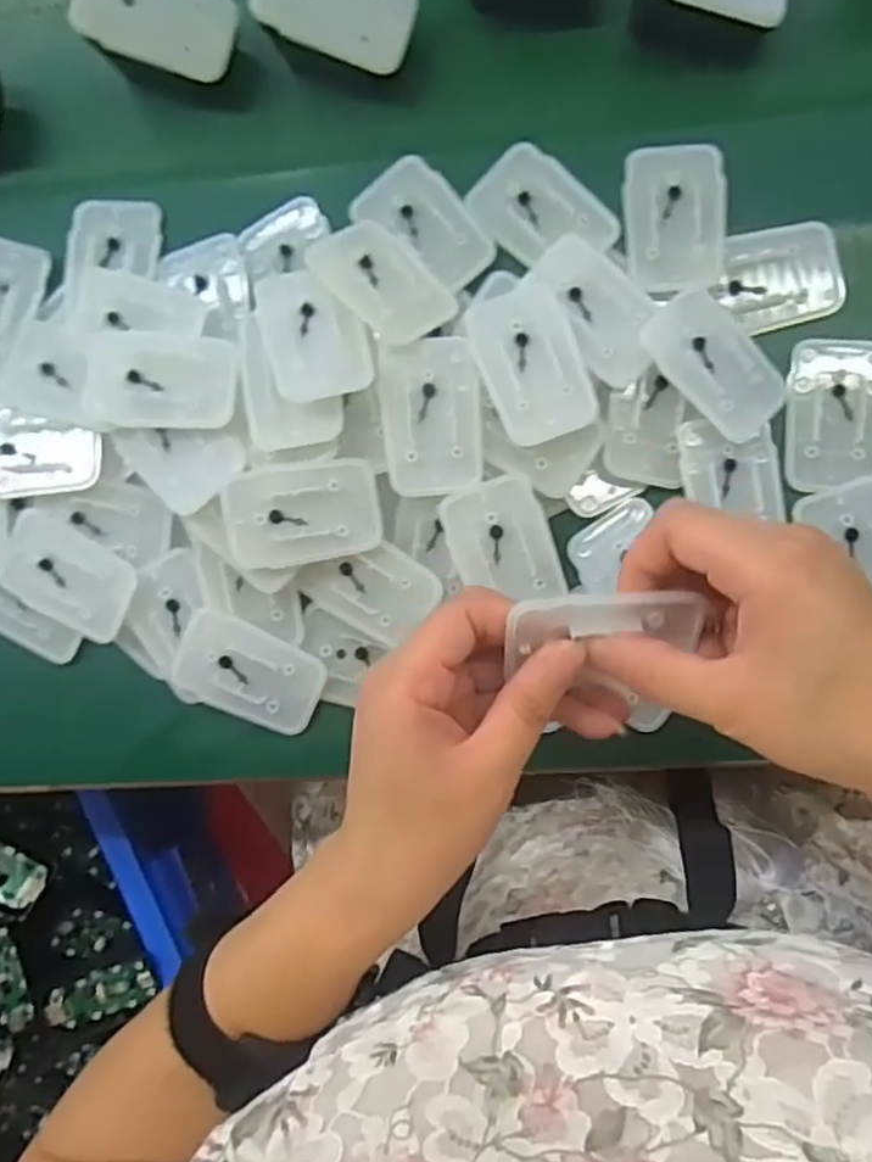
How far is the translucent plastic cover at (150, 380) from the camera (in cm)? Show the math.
Edge pixels: (85, 379), (236, 381)
True size ≈ 7.0 cm
Size in the image = √((236 − 85)² + (381 − 379)²) = 151 px
Focal length ≈ 780 px
Depth = focal length × true size / size in the image = 780 × 7.0 / 151 = 36.2 cm
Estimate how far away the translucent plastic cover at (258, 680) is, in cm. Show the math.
Edge pixels: (178, 645), (319, 699)
True size ≈ 7.2 cm
Size in the image = √((319 − 178)² + (699 − 645)²) = 151 px
Depth = focal length × true size / size in the image = 780 × 7.2 / 151 = 37.2 cm
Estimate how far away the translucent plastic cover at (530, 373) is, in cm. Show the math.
Edge pixels: (502, 293), (560, 438)
True size ≈ 7.0 cm
Size in the image = √((560 − 502)² + (438 − 293)²) = 156 px
Depth = focal length × true size / size in the image = 780 × 7.0 / 156 = 35.0 cm
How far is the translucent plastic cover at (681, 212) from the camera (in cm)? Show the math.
Edge pixels: (669, 146), (669, 297)
True size ≈ 7.0 cm
Size in the image = 297 − 146 = 151 px
Depth = focal length × true size / size in the image = 780 × 7.0 / 151 = 36.2 cm
